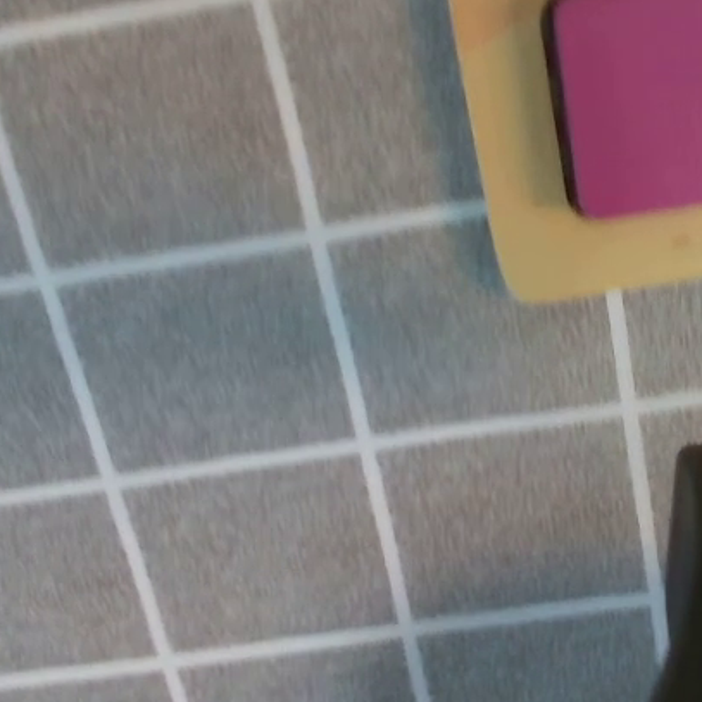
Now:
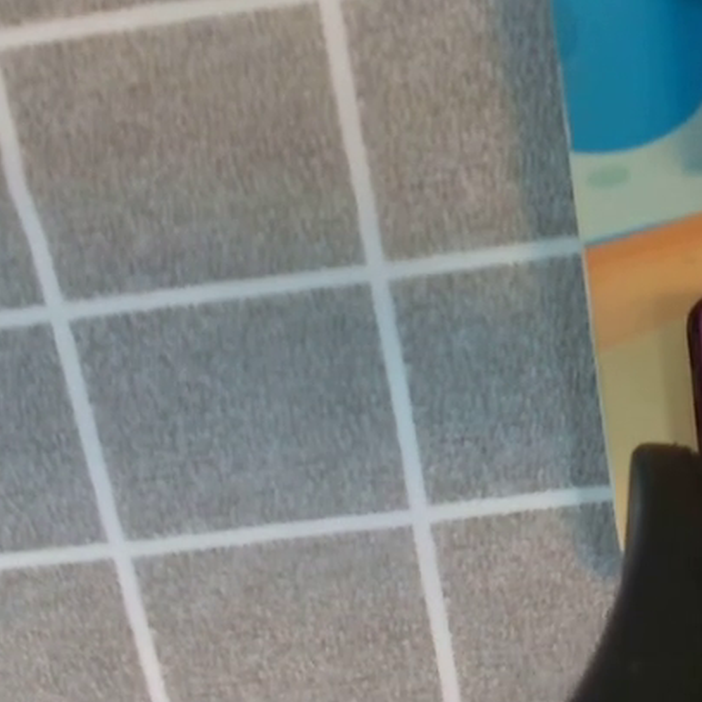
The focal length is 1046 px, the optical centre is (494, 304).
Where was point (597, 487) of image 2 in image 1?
[475, 200]
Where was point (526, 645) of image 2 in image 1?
[417, 356]
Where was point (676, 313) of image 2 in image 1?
[530, 11]
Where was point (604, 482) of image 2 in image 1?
[479, 194]
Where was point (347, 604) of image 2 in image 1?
[251, 321]
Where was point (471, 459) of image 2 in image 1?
[359, 178]
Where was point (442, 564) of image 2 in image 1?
[335, 280]
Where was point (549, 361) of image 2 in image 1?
[422, 75]
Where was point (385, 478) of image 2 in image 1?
[278, 197]
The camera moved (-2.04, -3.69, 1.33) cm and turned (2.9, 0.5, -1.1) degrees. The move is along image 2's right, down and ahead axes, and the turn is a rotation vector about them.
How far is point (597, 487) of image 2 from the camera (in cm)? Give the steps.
Match in image 1: (475, 200)
Lens distortion: small
With the camera's turn undone = (475, 200) rotated by (-2.9, -0.5, 1.1) degrees = (467, 253)
Disparity in y = 253 − 487 = -234 px
Pixels from centre = 253 − 304 = -51 px
Depth = (focal length × move down − pixels from centre × move ahead) / disparity = (1046 × (-3.69) − (-51) × 1.33) / (-234) = (-3859.74 − (-67.83)) / (-234) = -3791.91 / (-234) = 16.2 cm
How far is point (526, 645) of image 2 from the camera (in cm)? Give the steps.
Match in image 1: (417, 356)
Lens distortion: small
With the camera's turn undone = (417, 356) rotated by (-2.9, -0.5, 1.1) degrees = (406, 408)
Disparity in y = 408 − 645 = -237 px
Pixels from centre = 408 − 304 = 104 px
Depth = (focal length × move down − pixels from centre × move ahead) / disparity = (1046 × (-3.69) − 104 × 1.33) / (-237) = (-3859.74 − 138.32) / (-237) = -3998.06 / (-237) = 16.9 cm
